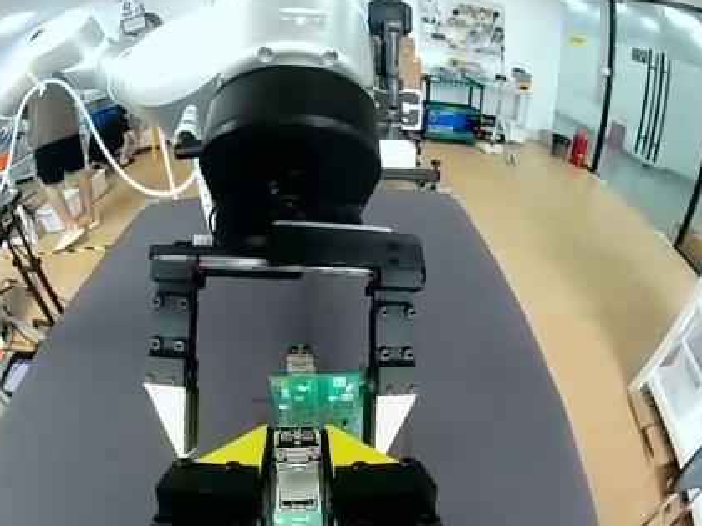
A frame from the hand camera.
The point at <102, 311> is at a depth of 16.6in.
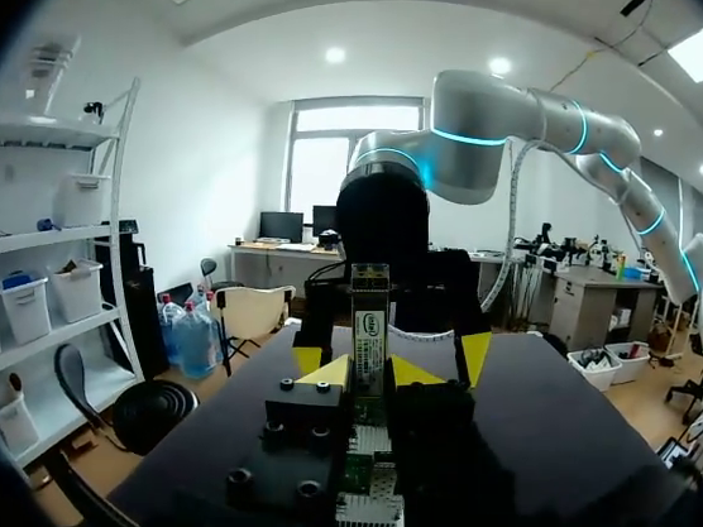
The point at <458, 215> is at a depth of 109.3in.
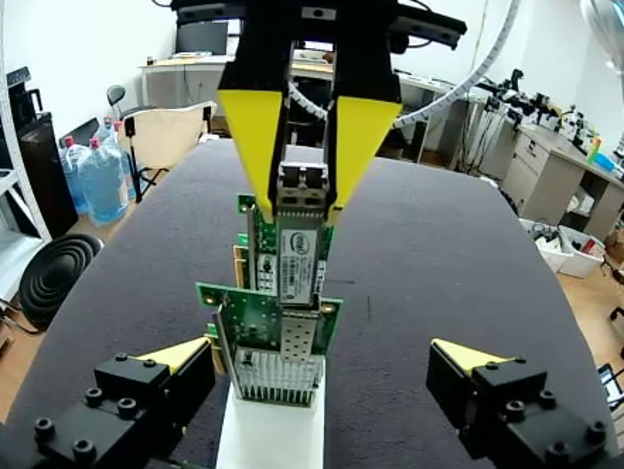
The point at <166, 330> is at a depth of 10.1in.
